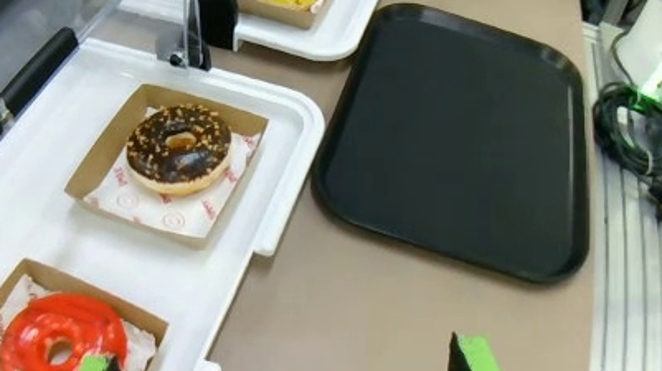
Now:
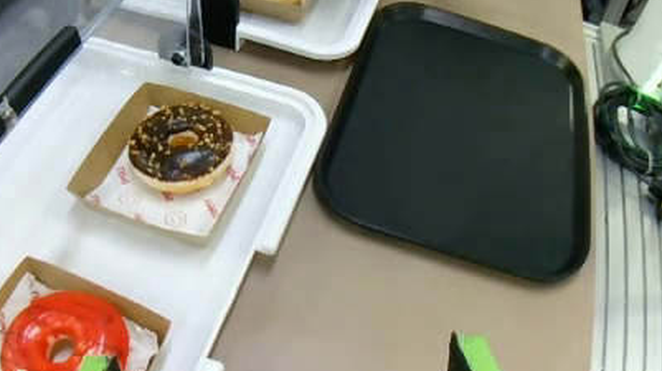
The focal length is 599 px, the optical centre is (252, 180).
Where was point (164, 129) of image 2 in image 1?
[161, 130]
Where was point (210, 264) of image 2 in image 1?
[208, 265]
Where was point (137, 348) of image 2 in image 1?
[135, 350]
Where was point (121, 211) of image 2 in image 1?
[119, 213]
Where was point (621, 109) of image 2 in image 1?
[621, 110]
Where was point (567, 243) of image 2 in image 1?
[566, 244]
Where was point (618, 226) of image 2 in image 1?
[618, 227]
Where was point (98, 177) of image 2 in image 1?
[96, 178]
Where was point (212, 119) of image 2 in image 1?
[209, 120]
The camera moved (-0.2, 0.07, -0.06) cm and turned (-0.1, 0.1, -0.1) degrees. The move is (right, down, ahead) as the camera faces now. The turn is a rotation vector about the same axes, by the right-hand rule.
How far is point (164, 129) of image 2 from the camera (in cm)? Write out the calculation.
In image 1: (161, 130)
Lens distortion: small
Without the rotation = (161, 130) rotated by (0.1, -0.1, 0.1) degrees = (160, 129)
Disparity in x = 160 - 164 = -4 px, too small to triangulate
Estimated depth ~ 52.7 cm
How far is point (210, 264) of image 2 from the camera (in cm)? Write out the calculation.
In image 1: (208, 265)
Lens distortion: small
Without the rotation = (208, 265) rotated by (0.1, -0.1, 0.1) degrees = (207, 264)
Disparity in x = 207 - 210 = -3 px, too small to triangulate
Estimated depth ~ 46.9 cm
